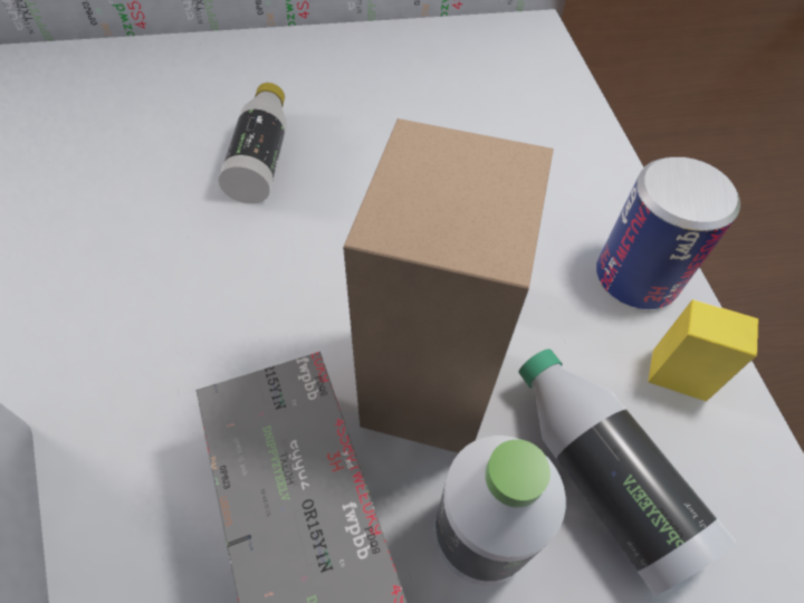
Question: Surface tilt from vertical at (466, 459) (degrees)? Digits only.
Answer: 37

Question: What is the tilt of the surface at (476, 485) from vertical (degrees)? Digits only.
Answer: 37

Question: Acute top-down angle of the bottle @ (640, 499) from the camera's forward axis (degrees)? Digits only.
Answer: 31

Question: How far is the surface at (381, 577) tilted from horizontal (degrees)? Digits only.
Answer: 0

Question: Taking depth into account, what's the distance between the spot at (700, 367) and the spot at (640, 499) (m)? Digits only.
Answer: 0.122

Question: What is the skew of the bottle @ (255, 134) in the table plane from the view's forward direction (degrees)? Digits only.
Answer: 1

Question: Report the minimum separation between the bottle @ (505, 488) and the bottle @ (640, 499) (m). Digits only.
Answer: 0.032

